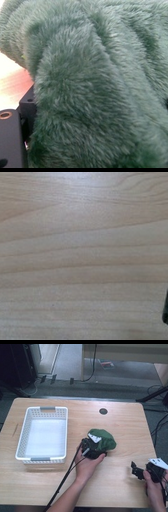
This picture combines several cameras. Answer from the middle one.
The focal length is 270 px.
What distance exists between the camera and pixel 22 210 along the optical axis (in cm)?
15.3

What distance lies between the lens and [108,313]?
12.3 cm

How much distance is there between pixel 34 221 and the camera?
14.9 cm

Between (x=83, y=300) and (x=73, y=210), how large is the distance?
0.06m

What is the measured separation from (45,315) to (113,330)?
0.03m

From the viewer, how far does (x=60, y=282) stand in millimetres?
128

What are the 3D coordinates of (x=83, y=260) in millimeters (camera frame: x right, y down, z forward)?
(-1, 2, 138)

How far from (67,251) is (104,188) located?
0.06 m

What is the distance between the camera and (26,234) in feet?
0.47

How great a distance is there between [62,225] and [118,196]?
0.04 m

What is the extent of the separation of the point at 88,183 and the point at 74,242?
4.9 centimetres

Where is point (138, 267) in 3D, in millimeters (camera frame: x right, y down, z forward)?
(25, 6, 140)

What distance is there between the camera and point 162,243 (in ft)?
0.50

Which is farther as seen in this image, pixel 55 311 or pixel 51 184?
pixel 51 184

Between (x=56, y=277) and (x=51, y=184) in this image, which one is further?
(x=51, y=184)

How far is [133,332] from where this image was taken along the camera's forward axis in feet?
0.39

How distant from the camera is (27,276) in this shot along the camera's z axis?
0.13 meters

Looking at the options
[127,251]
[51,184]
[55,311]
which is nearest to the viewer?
[55,311]

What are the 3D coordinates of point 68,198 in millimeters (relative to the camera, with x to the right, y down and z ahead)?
(-10, -35, 163)

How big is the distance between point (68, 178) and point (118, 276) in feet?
0.25

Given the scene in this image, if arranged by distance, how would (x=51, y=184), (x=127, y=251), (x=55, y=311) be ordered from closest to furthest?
(x=55, y=311)
(x=127, y=251)
(x=51, y=184)

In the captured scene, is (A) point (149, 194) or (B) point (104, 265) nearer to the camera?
(B) point (104, 265)

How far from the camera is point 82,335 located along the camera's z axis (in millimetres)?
115
